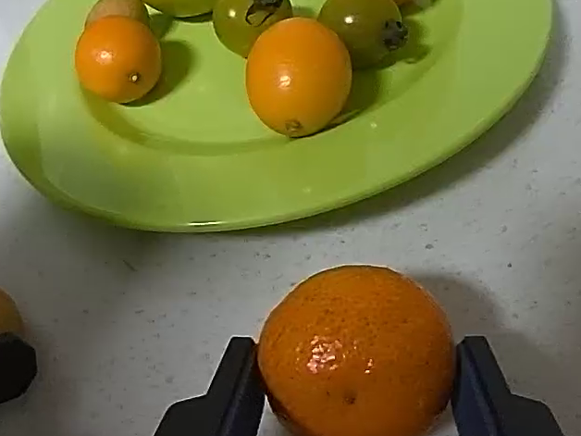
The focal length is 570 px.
> To get to the lime green plate at (187, 156), does the tangerine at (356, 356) need to travel up or down in the frame?
up
> Is a finger opening of 0.02m too small for the tangerine? Return a boolean.
true
> Looking at this image, is the lime green plate at (187, 156) placed to the right or the left of the tangerine?
left
